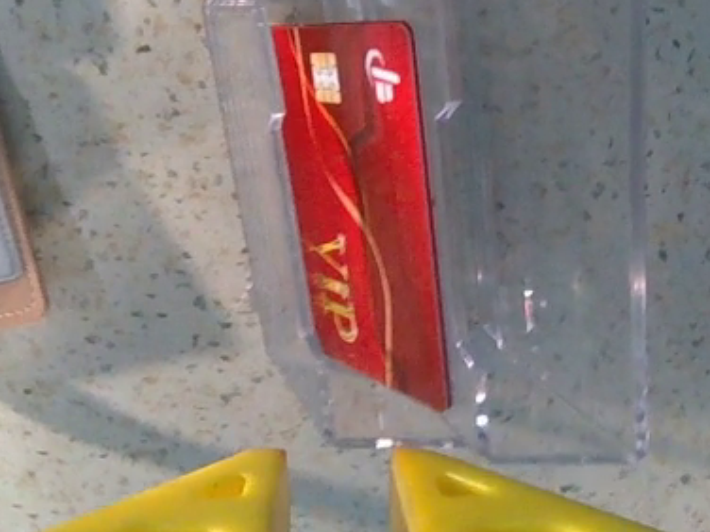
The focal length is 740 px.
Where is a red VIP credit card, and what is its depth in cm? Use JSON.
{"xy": [352, 123], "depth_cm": 15.6}
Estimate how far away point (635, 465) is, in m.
0.23
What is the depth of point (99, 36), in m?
0.19
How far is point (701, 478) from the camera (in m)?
0.23
